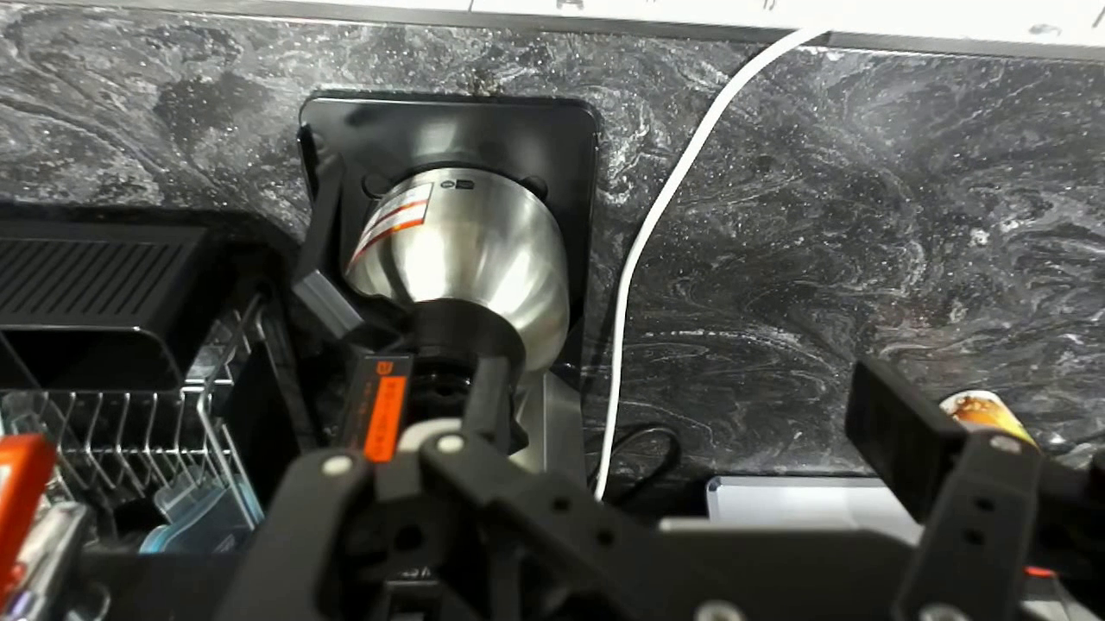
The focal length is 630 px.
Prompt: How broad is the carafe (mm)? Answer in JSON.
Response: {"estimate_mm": 161}

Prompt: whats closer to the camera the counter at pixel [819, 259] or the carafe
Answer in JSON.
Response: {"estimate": "carafe"}

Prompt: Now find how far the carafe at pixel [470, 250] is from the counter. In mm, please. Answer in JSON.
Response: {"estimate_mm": 336}

